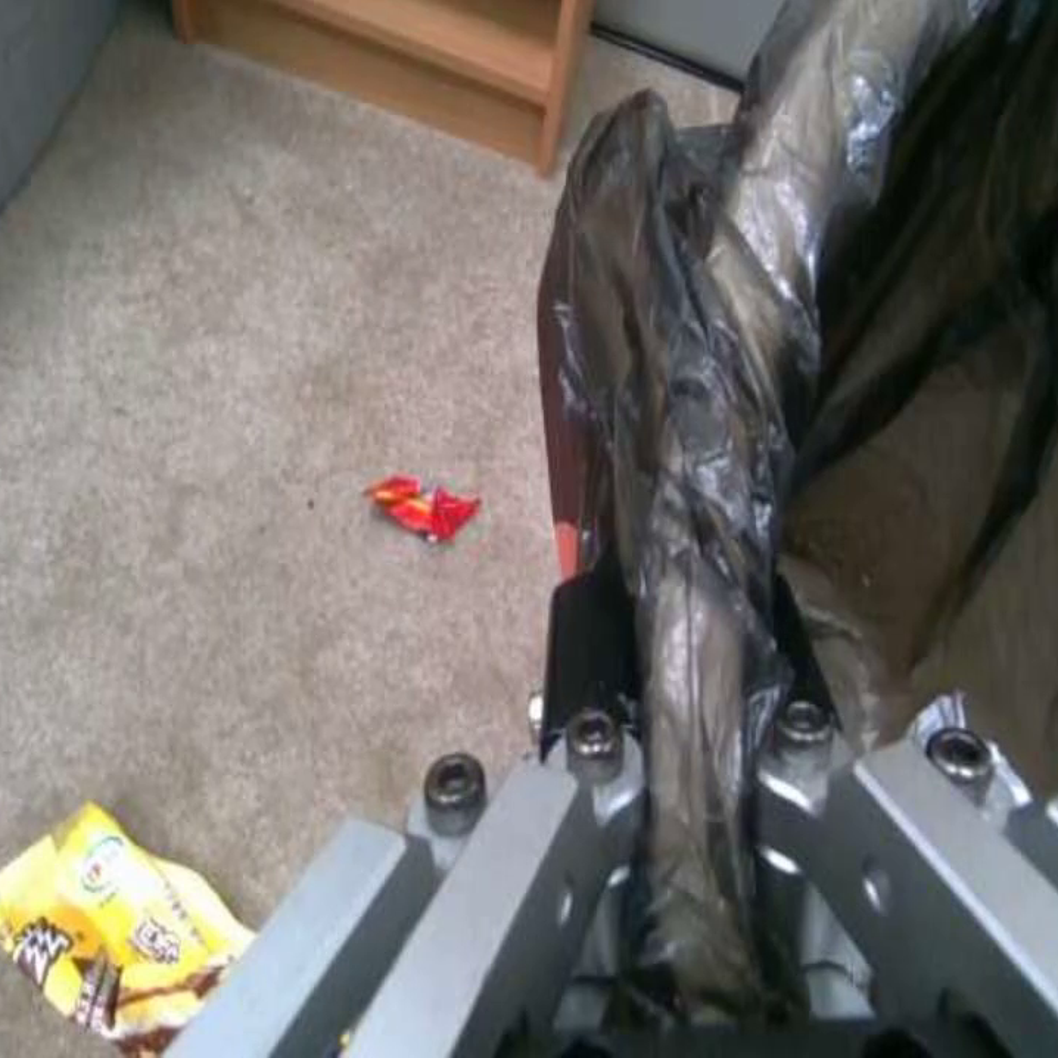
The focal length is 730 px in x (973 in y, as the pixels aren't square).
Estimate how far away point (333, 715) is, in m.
0.425
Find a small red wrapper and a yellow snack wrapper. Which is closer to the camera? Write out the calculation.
Small red wrapper: pixel (423, 506), depth ≈ 51.7 cm
Yellow snack wrapper: pixel (111, 926), depth ≈ 33.7 cm
Compare the depths: 33.7 < 51.7
Closer: yellow snack wrapper
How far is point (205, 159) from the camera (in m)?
0.643
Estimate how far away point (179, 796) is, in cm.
38.2
